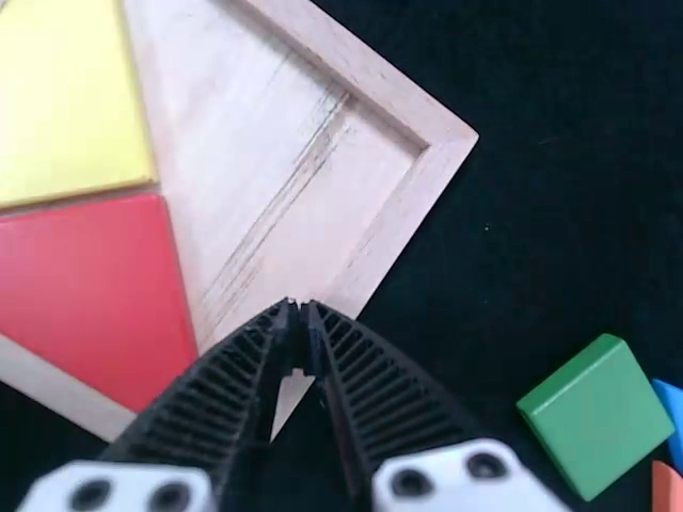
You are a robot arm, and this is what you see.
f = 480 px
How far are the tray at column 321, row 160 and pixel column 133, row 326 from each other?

Roughly 6.6 cm.

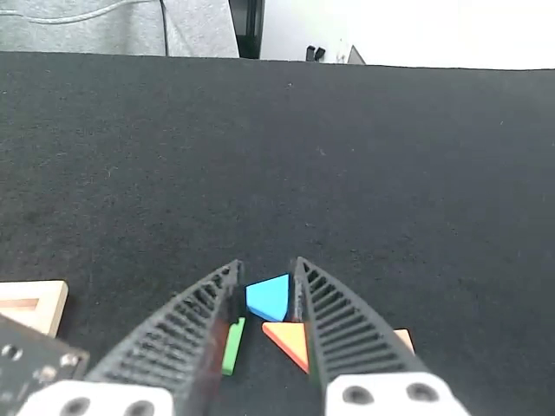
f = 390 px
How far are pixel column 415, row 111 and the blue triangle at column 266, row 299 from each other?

Roughly 25.0 cm.

